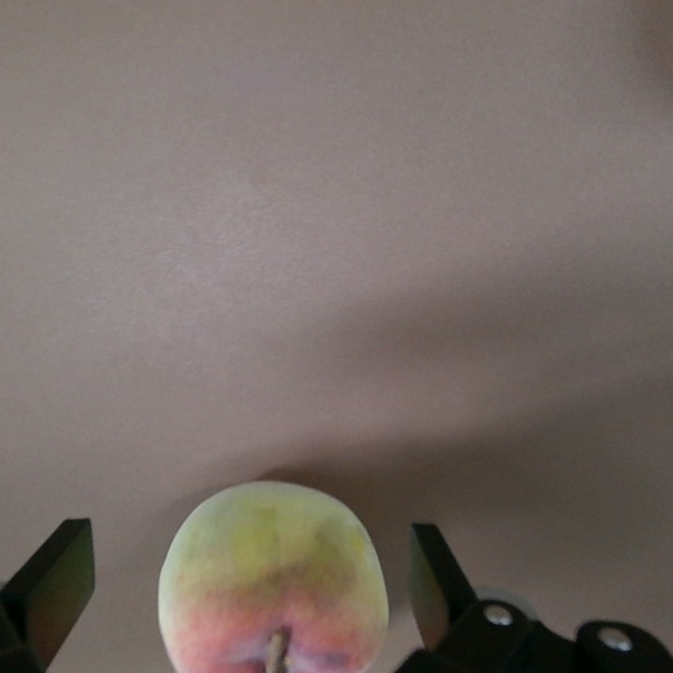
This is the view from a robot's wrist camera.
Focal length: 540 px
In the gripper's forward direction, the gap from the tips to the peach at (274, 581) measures one centimetre.
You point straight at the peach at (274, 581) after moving one centimetre to the right and two centimetres down.
